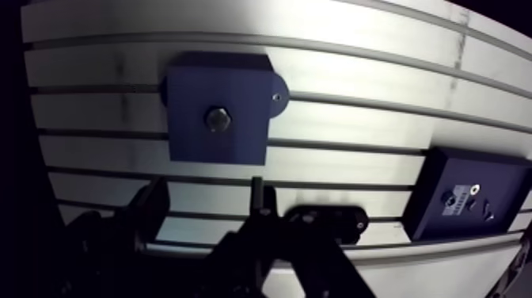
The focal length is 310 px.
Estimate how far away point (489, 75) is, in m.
0.272
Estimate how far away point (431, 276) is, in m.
0.420
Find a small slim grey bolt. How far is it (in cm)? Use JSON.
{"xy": [218, 118], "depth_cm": 21.1}
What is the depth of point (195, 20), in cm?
24.3
